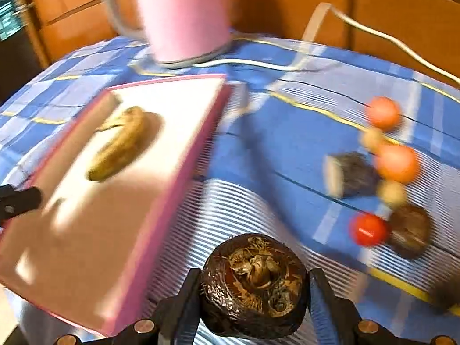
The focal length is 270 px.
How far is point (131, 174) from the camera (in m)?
0.246
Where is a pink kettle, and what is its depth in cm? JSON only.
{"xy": [184, 20], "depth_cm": 33.5}
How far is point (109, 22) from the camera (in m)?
0.657
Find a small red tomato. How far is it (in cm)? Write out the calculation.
Pixel: (369, 229)
Endpoints: (369, 213), (369, 247)
Size in the image = 247 - 213 = 34 px
Actual size: about 2.4 cm
Depth = focal length * actual size / size in the image = 270 * 2.4 / 34 = 19.1 cm
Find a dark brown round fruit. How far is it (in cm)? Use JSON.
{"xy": [254, 289], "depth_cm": 9.9}
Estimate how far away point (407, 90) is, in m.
0.309
